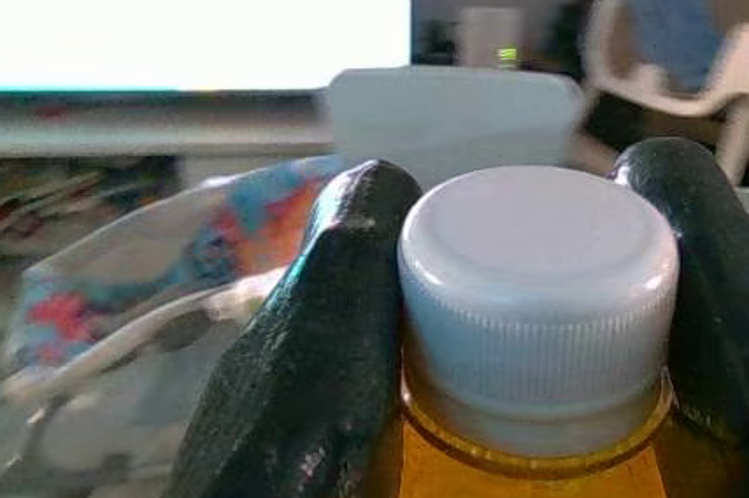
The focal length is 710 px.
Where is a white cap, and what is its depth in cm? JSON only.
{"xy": [537, 270], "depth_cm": 6.5}
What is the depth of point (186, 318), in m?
0.98
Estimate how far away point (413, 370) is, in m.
0.07
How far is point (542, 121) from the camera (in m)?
0.99
